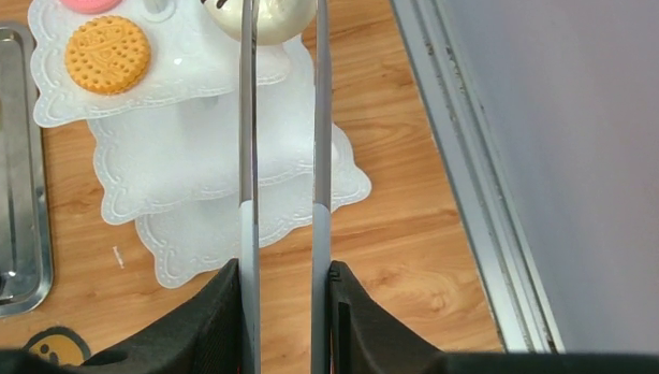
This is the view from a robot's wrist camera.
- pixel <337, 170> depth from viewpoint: 515 mm
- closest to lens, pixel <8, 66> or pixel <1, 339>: pixel <1, 339>
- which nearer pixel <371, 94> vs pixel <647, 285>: pixel <647, 285>
